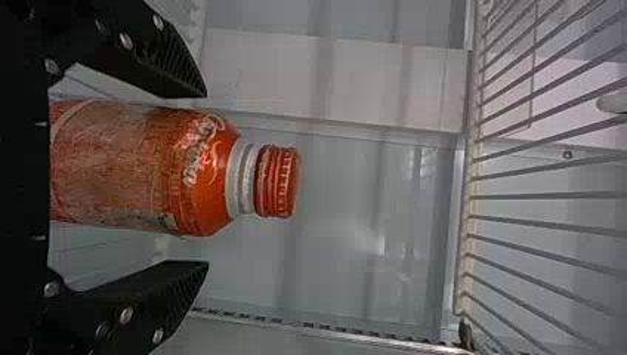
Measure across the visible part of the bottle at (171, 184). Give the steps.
Actual size ~ 5.9 cm
Edge pixels: (166, 232), (179, 110)
Size in the image = sqrt((179 - 166)**2 + (232 - 110)**2) = 123 px
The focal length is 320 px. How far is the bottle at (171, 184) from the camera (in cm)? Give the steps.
Depth = focal length * actual size / size in the image = 320 * 5.9 / 123 = 15.3 cm
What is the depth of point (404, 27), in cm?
32.3
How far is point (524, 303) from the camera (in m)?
0.192
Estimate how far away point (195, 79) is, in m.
0.171
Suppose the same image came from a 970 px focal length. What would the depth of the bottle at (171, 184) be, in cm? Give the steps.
Depth = focal length * actual size / size in the image = 970 * 5.9 / 123 = 46.5 cm
